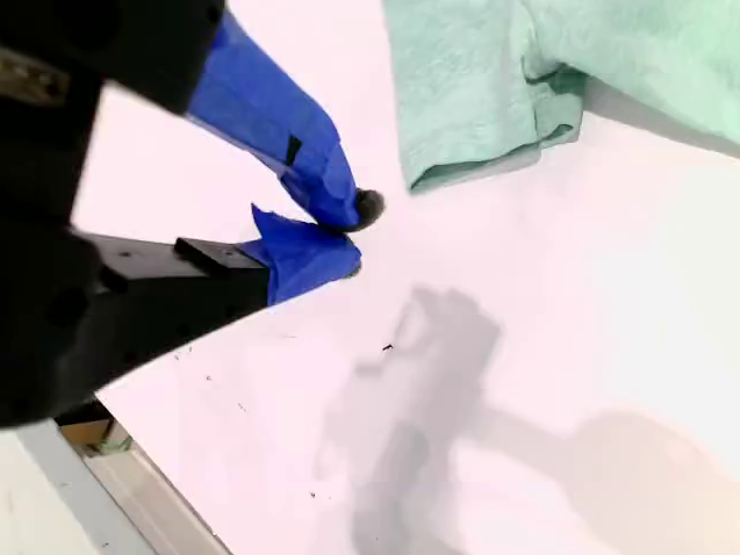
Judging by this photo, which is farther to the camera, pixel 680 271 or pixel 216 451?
pixel 216 451

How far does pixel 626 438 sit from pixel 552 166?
0.096m

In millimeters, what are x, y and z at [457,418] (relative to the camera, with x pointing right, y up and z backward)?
(31, -55, -178)

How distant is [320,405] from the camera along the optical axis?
21.6 cm

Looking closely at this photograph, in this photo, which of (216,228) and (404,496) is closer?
(404,496)

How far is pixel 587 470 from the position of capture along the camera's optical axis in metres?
0.152

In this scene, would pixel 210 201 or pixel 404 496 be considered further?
pixel 210 201

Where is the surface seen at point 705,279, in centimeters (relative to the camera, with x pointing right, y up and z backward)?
(9.5, 0.0, -13.9)

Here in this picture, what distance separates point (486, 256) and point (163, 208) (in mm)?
209

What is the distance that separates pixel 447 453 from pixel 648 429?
6.7cm

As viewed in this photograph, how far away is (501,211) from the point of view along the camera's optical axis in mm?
176

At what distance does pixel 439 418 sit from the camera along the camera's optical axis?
182mm

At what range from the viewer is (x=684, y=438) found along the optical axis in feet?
0.452

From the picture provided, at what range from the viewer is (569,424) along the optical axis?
0.511 ft

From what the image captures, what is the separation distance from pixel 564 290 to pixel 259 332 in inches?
5.67

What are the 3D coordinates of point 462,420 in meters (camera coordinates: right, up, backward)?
(0.033, -0.056, -0.177)

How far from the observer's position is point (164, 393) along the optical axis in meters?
0.282

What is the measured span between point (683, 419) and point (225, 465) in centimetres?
19.6

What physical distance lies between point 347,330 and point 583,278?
0.321ft

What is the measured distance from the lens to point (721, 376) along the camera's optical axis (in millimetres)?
134

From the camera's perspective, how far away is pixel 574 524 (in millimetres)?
152
